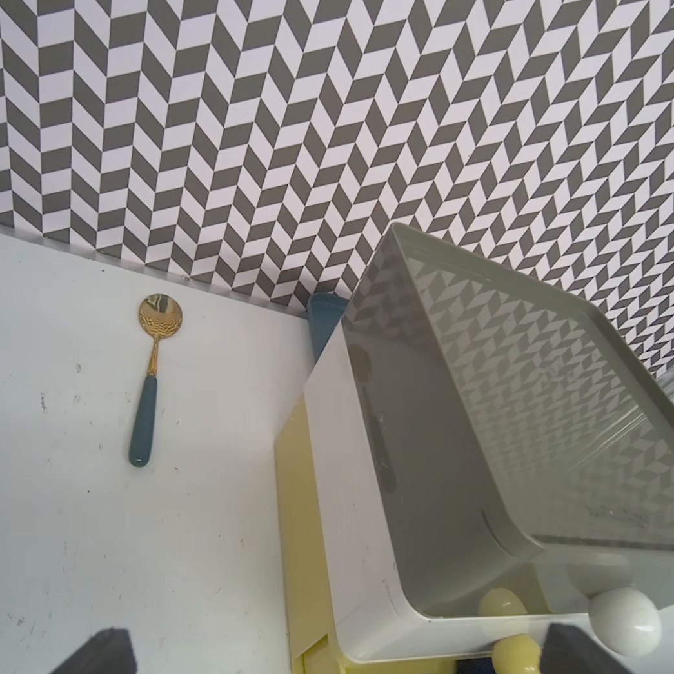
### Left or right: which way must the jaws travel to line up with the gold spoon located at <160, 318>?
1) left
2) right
1

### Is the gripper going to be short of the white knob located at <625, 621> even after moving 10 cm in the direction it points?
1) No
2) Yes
1

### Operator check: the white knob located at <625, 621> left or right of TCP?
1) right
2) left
1

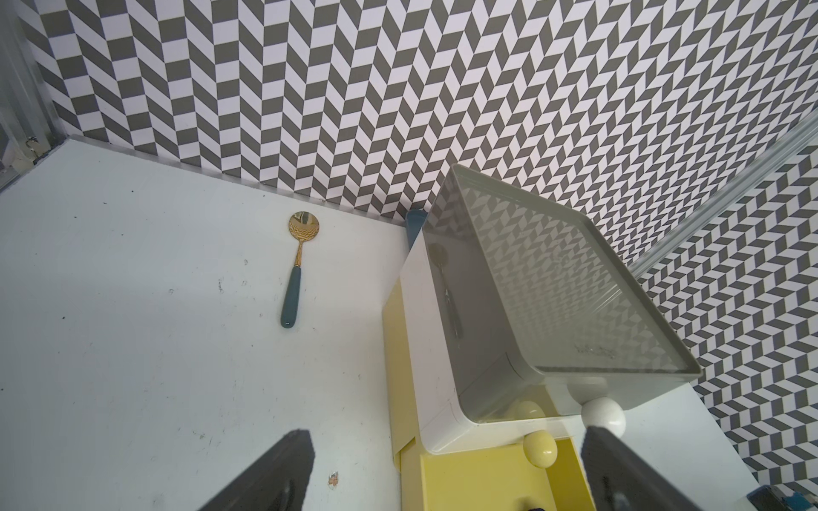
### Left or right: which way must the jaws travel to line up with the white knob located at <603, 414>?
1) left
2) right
2

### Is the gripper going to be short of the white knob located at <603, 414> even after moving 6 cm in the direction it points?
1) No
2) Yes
2

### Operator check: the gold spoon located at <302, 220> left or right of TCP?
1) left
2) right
1

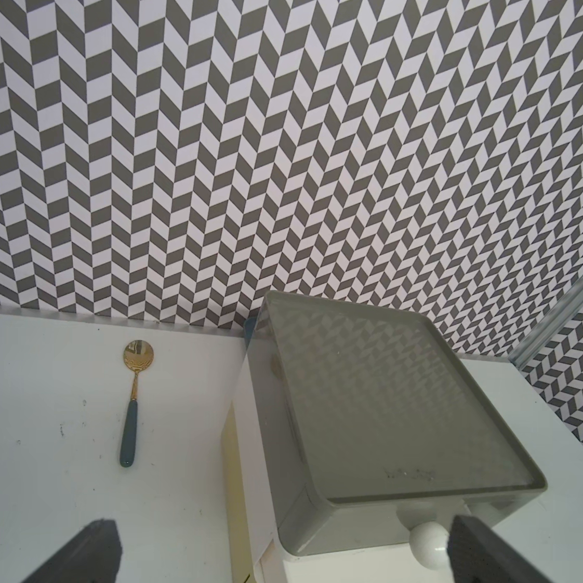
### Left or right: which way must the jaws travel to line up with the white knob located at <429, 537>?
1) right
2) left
1

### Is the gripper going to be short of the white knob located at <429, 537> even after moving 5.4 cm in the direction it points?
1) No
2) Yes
2

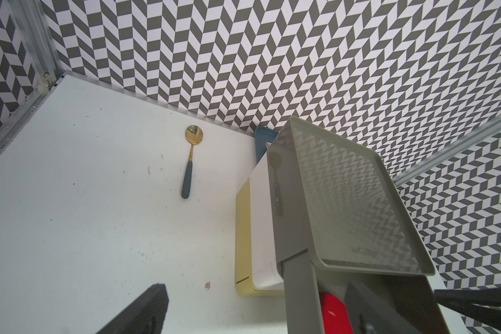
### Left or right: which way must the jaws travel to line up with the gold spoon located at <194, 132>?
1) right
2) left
2

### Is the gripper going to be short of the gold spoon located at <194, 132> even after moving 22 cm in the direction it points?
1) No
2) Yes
2

